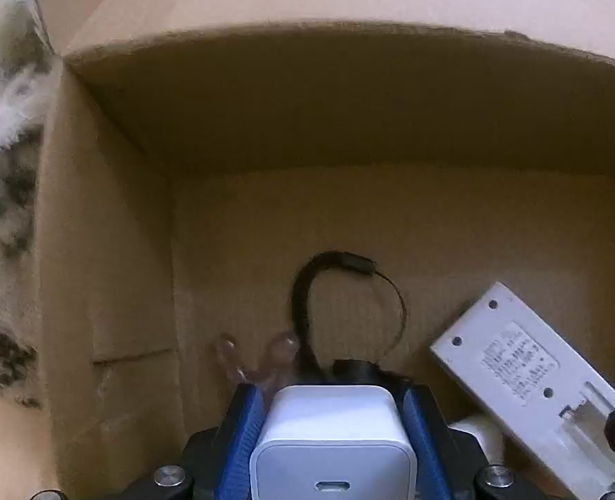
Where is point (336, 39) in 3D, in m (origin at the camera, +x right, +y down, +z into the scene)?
(0.007, -0.054, 0.100)

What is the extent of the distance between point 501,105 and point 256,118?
8.6 centimetres

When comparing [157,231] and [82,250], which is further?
[157,231]

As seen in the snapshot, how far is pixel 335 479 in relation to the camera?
0.087m

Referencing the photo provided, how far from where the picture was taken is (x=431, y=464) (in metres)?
0.077

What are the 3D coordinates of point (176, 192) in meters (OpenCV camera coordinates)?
(-0.061, -0.027, 0.193)

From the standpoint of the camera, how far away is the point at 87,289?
0.109m

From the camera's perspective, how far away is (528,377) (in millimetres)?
151

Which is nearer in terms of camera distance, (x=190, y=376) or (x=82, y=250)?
(x=82, y=250)

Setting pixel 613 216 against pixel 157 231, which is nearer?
pixel 157 231

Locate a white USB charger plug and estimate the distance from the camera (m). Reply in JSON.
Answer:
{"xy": [333, 469], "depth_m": 0.087}

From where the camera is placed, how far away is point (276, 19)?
95mm

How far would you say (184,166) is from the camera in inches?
7.07

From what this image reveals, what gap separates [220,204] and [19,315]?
0.345 ft

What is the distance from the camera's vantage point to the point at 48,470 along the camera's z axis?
6.80 inches

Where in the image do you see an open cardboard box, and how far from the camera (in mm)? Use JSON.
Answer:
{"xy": [407, 136], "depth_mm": 163}

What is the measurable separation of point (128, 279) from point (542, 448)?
6.65 inches

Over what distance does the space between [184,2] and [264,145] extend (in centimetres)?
7.2

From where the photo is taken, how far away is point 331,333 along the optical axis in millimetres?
185
